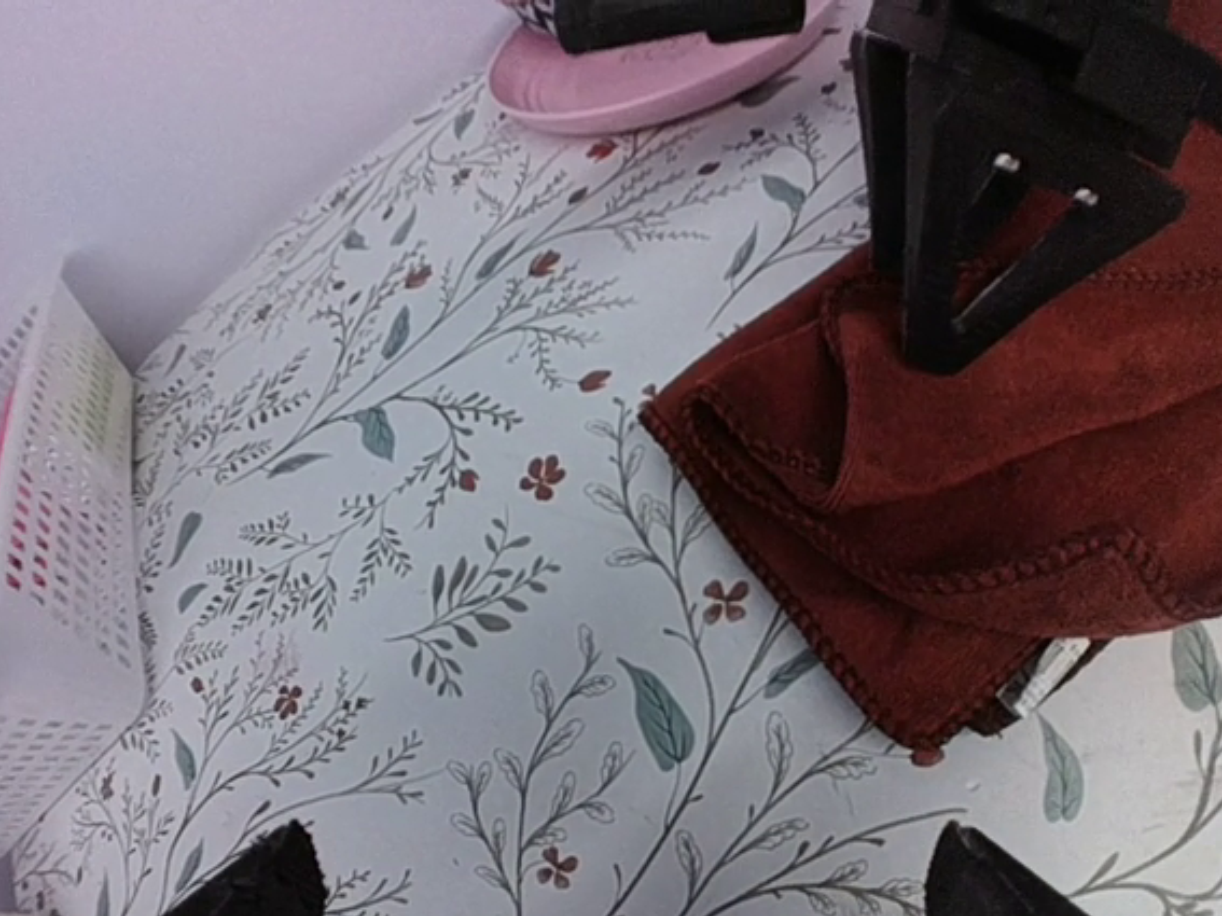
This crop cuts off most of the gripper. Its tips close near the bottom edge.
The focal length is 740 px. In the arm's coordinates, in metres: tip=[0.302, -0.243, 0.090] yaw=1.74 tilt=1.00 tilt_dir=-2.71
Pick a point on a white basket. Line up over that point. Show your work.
White basket: at (48, 688)
Spot straight below the gripper: (755, 874)
Gap right in the picture ≈ -0.255 m
Gap up in the picture ≈ 0.045 m
Picture right, in the arm's axes = (cos(yaw), sin(yaw)) = (cos(1.74), sin(1.74)) = (-0.168, 0.986)
Picture up, in the arm's axes = (-sin(yaw), cos(yaw)) = (-0.986, -0.168)
Move = gap right * picture right + gap up * picture up = -0.255 * (-0.168, 0.986) + 0.045 * (-0.986, -0.168) = (-0.002, -0.259) m
Target = tip + move = (0.302, -0.243) + (-0.002, -0.259) = (0.300, -0.502) m
Length of the move = sqrt((-0.002)^2 + (-0.259)^2) = 0.259 m
Lined up to begin with (within 0.02 m)? 0.259 >= 0.02, so no
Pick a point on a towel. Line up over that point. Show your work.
Towel: at (1095, 486)
Spot straight below the gripper: (755, 874)
Gap right in the picture ≈ 0.098 m
Gap up in the picture ≈ 0.081 m
Picture right, in the arm's axes = (cos(yaw), sin(yaw)) = (cos(1.74), sin(1.74)) = (-0.168, 0.986)
Picture up, in the arm's axes = (-sin(yaw), cos(yaw)) = (-0.986, -0.168)
Move = gap right * picture right + gap up * picture up = 0.098 * (-0.168, 0.986) + 0.081 * (-0.986, -0.168) = (-0.096, 0.083) m
Target = tip + move = (0.302, -0.243) + (-0.096, 0.083) = (0.206, -0.160) m
Length of the move = sqrt((-0.096)^2 + 0.083^2) = 0.127 m
Lined up to begin with (within 0.02 m)? 0.127 >= 0.02, so no
